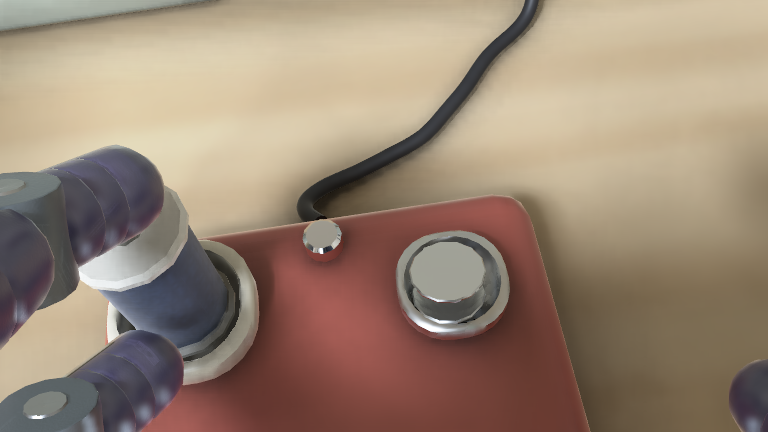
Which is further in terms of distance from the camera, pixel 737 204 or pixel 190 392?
pixel 737 204

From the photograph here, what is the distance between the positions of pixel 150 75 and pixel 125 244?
6.83 inches

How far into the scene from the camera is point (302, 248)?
223mm

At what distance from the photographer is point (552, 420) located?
192 millimetres

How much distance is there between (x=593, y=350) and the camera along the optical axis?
0.24 m

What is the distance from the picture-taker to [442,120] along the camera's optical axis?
28.7 cm

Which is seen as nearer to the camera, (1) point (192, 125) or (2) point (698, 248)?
(2) point (698, 248)

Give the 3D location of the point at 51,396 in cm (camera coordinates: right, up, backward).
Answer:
(-6.5, -3.5, -13.9)

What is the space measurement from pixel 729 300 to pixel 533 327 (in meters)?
0.09

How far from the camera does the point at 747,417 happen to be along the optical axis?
147 mm

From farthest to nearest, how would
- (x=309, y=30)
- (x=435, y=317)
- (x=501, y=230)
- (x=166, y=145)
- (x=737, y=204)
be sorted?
1. (x=309, y=30)
2. (x=166, y=145)
3. (x=737, y=204)
4. (x=501, y=230)
5. (x=435, y=317)

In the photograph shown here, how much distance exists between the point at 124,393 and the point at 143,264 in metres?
0.03

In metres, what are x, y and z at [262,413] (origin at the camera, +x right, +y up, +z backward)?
(-0.034, -0.055, -0.198)

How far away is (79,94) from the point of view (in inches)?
12.38

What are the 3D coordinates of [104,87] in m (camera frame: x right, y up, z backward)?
(-0.124, 0.057, -0.316)

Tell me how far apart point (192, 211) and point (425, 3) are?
144 mm

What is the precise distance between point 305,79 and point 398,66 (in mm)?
41

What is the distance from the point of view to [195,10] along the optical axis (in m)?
0.34

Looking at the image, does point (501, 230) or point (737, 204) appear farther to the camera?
point (737, 204)

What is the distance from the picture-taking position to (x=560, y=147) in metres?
0.28

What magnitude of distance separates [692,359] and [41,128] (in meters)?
0.27

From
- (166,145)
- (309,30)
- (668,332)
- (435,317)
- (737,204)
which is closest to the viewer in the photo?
(435,317)

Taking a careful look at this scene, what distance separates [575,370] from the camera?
0.783 feet
